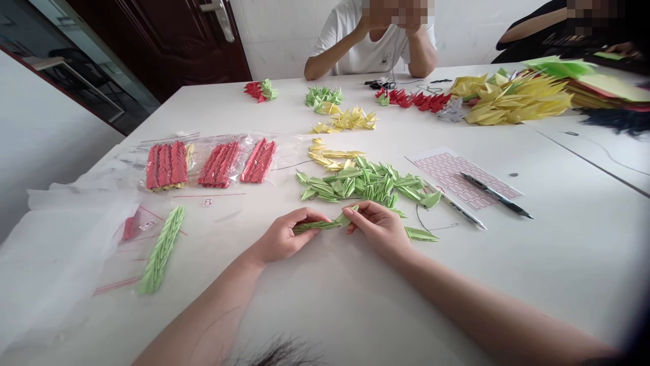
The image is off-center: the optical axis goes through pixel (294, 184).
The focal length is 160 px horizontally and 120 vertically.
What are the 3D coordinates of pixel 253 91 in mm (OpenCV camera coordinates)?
(-177, -533, 696)

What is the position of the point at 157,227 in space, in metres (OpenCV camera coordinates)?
(-0.276, 0.117, 0.322)

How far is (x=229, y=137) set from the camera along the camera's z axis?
472mm

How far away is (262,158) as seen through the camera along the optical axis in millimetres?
403

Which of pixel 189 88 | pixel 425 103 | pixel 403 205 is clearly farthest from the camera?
pixel 189 88

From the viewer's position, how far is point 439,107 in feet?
1.685

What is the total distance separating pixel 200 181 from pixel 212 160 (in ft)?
0.252

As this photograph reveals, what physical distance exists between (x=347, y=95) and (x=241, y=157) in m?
0.571

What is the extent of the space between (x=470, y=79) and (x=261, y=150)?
0.801 metres

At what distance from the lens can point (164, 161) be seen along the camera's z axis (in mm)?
386

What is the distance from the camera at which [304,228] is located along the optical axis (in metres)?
0.270

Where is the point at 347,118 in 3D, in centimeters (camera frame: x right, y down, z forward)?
(15.8, -25.7, 47.7)

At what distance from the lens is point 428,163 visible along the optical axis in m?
0.381

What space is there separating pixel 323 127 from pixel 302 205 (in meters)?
0.323

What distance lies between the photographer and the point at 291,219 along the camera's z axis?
9.52 inches

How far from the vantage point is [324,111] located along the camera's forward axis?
564 mm

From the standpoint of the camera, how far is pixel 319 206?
0.329 m

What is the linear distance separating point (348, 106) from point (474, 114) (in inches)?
14.37

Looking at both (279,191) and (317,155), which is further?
(317,155)

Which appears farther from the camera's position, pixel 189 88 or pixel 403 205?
pixel 189 88

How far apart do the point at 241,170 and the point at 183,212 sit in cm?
16.9

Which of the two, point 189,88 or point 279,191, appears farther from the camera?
point 189,88

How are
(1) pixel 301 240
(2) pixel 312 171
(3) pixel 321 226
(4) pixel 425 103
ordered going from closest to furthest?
(1) pixel 301 240 → (3) pixel 321 226 → (2) pixel 312 171 → (4) pixel 425 103
